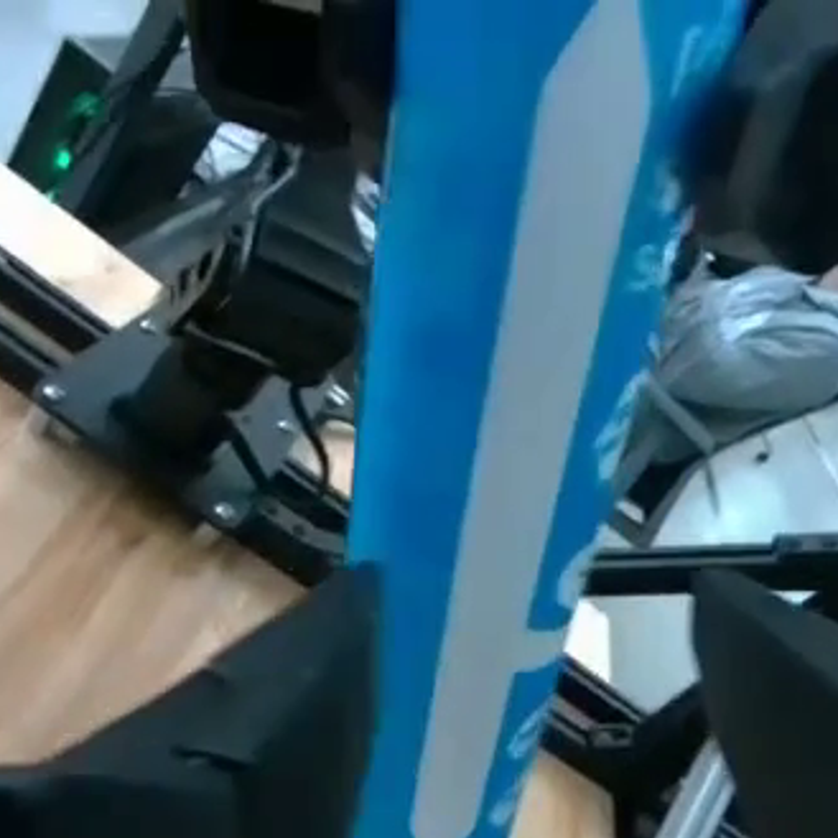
Compute the distance along the gripper's forward axis from the finger tips to the caulk tube at (553,87). Tell me briefly.
1.5 centimeters forward.

Identify whether the end effector should move up or down in the wrist image to point at the caulk tube at (553,87). Answer in a sentence.
Move the hand up.

